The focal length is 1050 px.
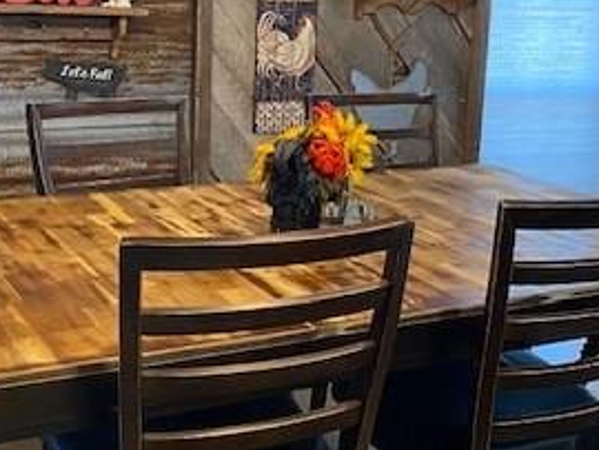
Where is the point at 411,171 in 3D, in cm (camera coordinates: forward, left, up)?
(295, -32, 15)

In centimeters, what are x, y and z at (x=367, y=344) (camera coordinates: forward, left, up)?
(164, -11, -18)

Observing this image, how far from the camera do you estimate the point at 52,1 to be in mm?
3409

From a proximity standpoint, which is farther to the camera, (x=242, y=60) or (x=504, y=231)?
(x=242, y=60)

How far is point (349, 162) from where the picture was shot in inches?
83.3

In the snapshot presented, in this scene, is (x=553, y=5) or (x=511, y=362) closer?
(x=511, y=362)

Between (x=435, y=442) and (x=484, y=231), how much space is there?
0.51 metres

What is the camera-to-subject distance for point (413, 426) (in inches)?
80.7

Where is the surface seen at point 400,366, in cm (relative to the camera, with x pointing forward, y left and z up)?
(181, -17, -24)

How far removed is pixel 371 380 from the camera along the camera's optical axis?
1.68m

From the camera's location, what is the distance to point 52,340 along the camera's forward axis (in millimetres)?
1602

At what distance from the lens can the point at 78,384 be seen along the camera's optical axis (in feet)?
5.10

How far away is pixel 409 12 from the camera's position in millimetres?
4010

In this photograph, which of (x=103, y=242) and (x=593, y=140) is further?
(x=593, y=140)

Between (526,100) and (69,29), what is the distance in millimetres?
1955

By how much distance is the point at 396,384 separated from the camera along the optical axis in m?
2.16

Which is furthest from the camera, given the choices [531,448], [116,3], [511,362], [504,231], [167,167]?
[116,3]

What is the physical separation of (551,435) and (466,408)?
6.7 inches

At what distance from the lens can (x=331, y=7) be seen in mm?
3886

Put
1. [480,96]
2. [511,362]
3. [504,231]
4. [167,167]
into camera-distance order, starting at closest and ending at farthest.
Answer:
[504,231] → [511,362] → [167,167] → [480,96]

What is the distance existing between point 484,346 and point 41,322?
2.36ft

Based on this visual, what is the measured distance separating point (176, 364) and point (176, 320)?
12 cm

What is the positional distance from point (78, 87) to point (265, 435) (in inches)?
85.6
